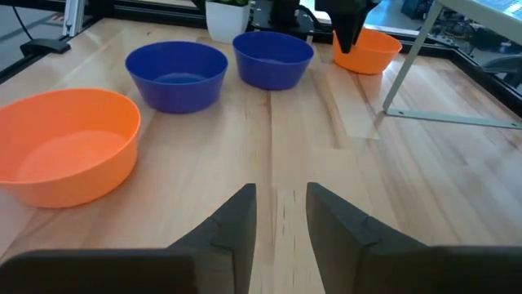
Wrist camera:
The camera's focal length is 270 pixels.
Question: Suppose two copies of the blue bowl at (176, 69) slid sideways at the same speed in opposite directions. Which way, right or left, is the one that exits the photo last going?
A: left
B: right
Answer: B

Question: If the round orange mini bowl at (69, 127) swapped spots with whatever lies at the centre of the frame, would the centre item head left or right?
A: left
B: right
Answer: A

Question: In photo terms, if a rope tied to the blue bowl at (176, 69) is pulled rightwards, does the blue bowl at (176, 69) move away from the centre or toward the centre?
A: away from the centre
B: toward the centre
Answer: B

